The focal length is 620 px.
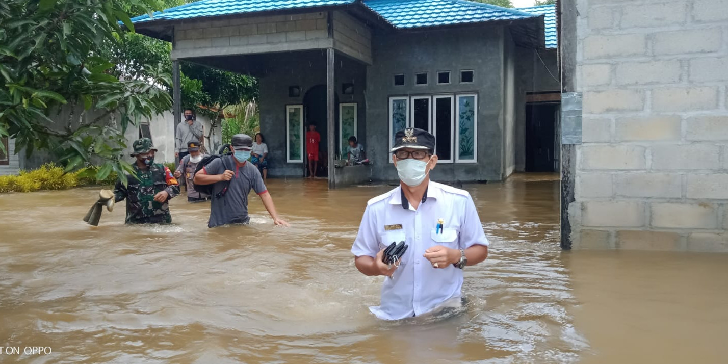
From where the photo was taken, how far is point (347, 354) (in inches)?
149

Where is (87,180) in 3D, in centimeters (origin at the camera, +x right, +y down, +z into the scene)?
(-747, -5, 1658)

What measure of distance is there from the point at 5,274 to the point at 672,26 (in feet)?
23.5

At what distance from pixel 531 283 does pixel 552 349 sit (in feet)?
5.73

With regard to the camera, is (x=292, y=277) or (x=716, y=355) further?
(x=292, y=277)

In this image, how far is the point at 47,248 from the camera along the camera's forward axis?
748cm

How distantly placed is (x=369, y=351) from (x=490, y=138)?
41.3 feet

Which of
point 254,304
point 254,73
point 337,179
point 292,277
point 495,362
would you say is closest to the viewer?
point 495,362

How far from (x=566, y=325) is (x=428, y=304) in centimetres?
100

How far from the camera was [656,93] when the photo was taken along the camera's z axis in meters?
6.34

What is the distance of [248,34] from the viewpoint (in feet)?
48.2

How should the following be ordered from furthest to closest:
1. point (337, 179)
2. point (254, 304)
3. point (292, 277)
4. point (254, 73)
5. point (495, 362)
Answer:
point (254, 73)
point (337, 179)
point (292, 277)
point (254, 304)
point (495, 362)

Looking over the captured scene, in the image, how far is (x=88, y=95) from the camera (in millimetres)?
3984

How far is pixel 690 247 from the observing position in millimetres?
6334

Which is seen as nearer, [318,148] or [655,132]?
[655,132]

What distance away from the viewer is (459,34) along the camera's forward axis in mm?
16004

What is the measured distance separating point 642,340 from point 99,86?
384 centimetres

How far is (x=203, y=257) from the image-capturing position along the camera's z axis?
6.74m

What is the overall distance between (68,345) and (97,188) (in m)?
13.1

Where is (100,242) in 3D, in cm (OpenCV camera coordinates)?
(-332, 76, 773)

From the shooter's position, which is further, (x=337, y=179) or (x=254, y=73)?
(x=254, y=73)

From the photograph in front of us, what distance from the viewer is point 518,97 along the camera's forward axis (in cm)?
1969

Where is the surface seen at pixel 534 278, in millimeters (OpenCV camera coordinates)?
(1556, 884, 5652)
